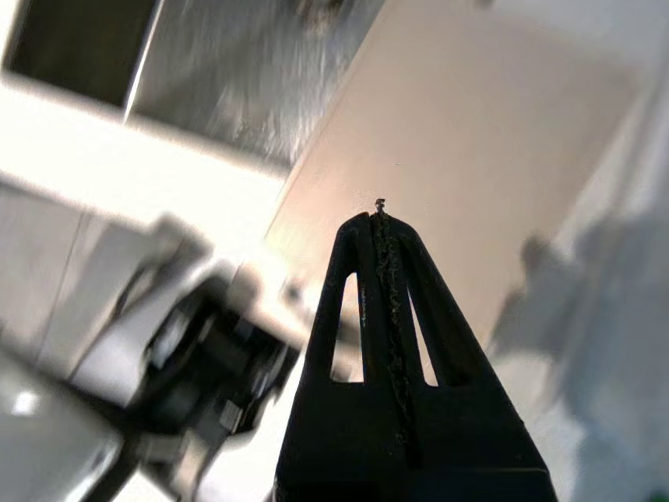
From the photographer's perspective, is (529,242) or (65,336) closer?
(529,242)

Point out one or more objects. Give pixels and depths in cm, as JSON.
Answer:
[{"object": "board", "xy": [474, 145], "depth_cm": 47.0}]

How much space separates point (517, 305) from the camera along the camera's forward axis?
463mm

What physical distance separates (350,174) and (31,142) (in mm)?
368

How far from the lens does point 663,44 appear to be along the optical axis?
42.8cm

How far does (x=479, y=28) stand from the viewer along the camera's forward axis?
0.466 m

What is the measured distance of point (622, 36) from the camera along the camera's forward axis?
1.437 feet

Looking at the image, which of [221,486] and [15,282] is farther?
[15,282]

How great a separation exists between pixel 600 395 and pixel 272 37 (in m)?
0.630

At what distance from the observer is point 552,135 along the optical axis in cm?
45.3

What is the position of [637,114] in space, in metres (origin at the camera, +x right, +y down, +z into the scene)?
(0.261, -0.118, 0.435)

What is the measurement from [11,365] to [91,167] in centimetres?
22.8

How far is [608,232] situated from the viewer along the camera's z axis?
41.7cm

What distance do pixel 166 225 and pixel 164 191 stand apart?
0.037 meters

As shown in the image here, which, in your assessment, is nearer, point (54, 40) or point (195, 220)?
point (195, 220)

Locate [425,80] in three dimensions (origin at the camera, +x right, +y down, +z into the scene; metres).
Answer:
(0.086, -0.162, 0.479)

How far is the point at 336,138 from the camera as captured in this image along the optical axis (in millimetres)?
498

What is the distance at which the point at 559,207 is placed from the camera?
45.4 cm
